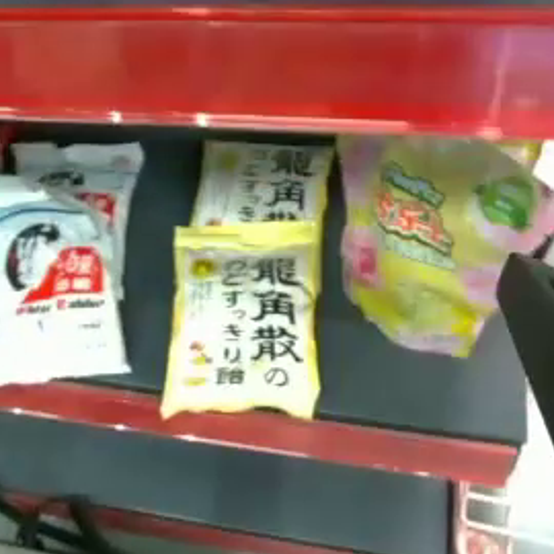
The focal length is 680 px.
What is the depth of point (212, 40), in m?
0.23
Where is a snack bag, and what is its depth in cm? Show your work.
Location: (241, 368)
Endpoints: (174, 318), (312, 320)
Span in the image = √((312 − 174)² + (320 − 318)²) = 138 px
Actual span ≈ 12.5 cm
Distance from the camera = focal length × actual span ÷ span in the image = 680 × 12.5 ÷ 138 = 61.6 cm
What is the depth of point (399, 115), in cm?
22.8
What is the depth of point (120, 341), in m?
0.63
